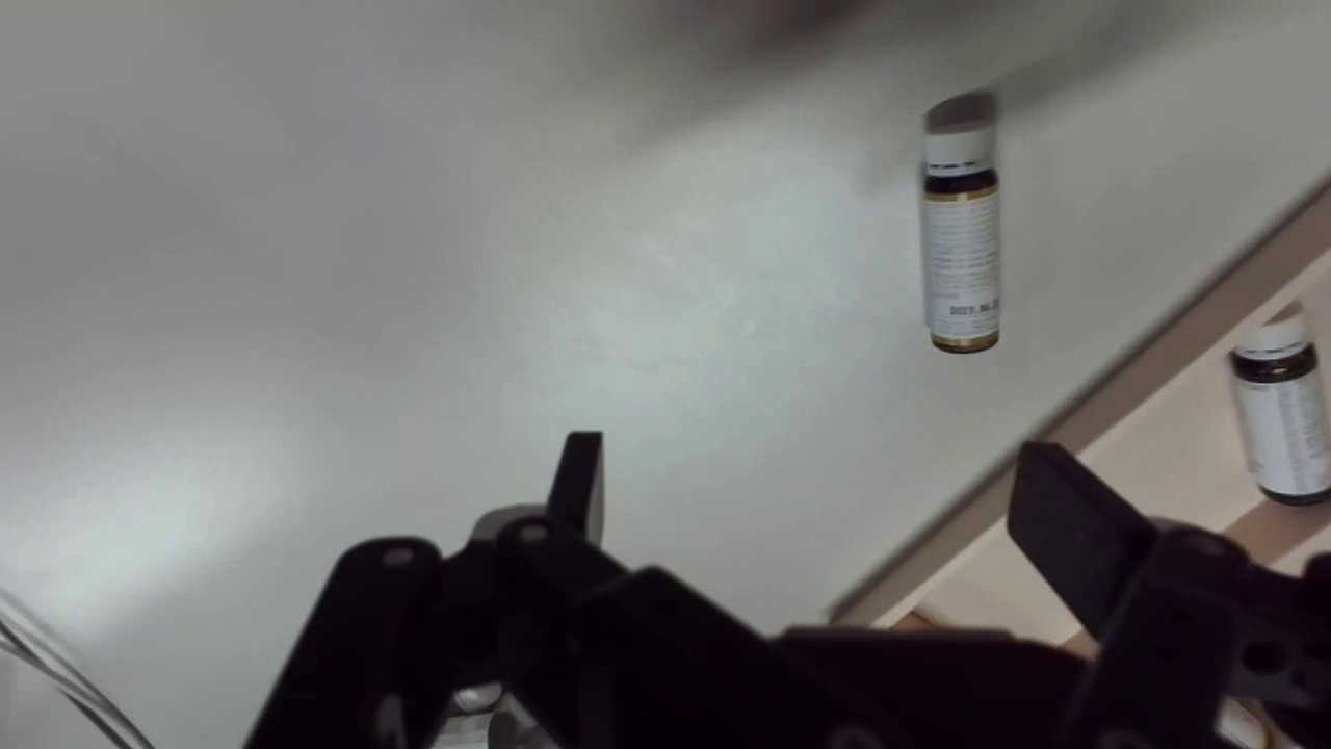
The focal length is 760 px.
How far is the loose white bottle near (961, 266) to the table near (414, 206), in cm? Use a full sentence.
Taking depth into account, the loose white bottle near (961, 266) and the table near (414, 206) are 20.9 cm apart.
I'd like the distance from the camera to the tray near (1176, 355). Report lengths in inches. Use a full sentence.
The estimated depth of the tray near (1176, 355) from the camera is 10.9 in.
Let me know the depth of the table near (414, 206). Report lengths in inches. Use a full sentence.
From the viewpoint of this photo, the table near (414, 206) is 11.9 in away.
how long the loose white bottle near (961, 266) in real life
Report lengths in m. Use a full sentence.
Taking its longest dimension, the loose white bottle near (961, 266) measures about 0.090 m.
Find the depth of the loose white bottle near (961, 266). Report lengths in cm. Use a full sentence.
The loose white bottle near (961, 266) lies at roughly 27.1 cm from the camera.
